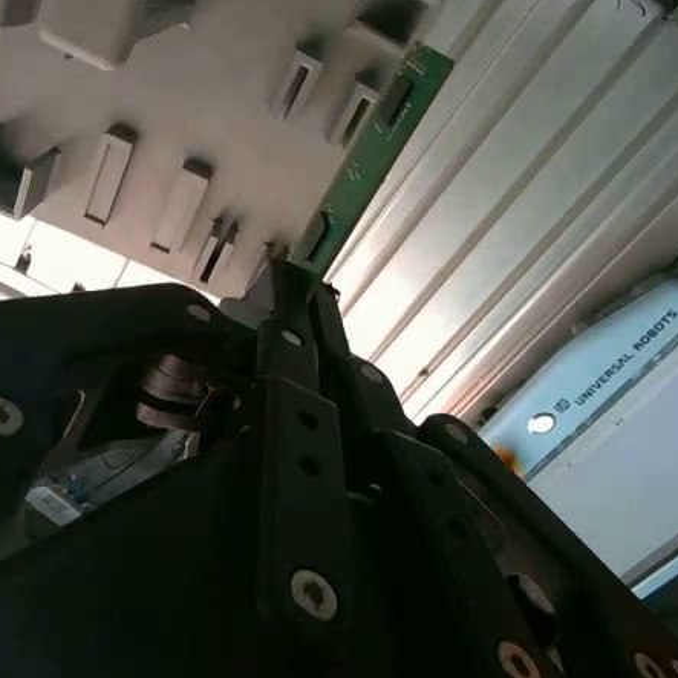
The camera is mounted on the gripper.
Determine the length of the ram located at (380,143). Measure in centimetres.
6.3
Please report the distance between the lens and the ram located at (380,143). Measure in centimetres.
15.9
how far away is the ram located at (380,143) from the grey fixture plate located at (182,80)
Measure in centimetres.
20.8
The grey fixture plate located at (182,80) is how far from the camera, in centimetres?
33.2
